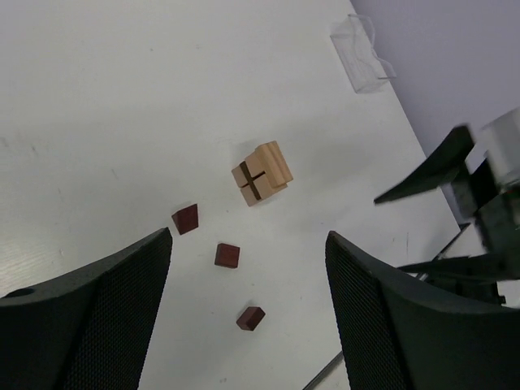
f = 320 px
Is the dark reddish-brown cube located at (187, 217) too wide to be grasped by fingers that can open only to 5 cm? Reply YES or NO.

NO

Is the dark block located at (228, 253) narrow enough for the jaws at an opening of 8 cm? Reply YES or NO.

YES

